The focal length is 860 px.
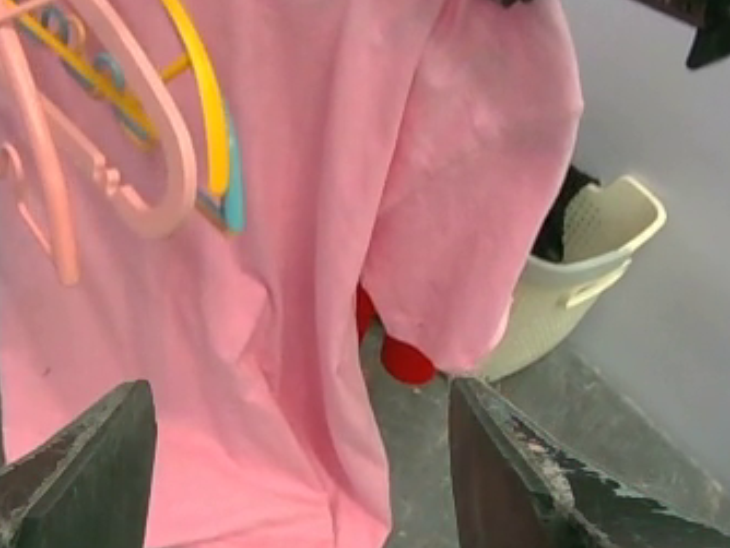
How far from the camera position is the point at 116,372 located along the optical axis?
2.295 feet

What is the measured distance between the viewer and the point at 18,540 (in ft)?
0.260

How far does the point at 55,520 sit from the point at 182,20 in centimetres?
41.8

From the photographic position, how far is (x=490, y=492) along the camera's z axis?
113mm

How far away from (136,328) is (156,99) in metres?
0.307

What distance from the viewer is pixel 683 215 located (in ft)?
3.151

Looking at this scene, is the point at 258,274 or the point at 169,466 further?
the point at 169,466

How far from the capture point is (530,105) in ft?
1.660

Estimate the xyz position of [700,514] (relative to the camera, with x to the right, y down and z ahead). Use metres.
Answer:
(0.351, 0.253, 0.912)

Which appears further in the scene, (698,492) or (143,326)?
(698,492)

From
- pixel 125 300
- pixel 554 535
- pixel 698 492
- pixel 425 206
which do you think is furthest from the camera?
pixel 698 492

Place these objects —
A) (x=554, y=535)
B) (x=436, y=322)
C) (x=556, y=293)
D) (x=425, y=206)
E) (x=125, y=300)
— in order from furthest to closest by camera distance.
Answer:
(x=556, y=293)
(x=125, y=300)
(x=436, y=322)
(x=425, y=206)
(x=554, y=535)

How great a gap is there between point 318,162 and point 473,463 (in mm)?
458

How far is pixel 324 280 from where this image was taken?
595mm

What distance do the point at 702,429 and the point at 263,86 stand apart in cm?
71.9

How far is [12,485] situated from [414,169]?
48.7 cm

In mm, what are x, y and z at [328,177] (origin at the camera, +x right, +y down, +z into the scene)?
(-24, -62, 556)

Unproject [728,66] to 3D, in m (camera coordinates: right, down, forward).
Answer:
(0.367, -0.210, 0.886)

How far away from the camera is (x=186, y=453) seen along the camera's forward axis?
0.715m

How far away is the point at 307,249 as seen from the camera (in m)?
0.609

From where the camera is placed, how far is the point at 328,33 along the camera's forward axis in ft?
1.686

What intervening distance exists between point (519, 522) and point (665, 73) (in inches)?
36.29
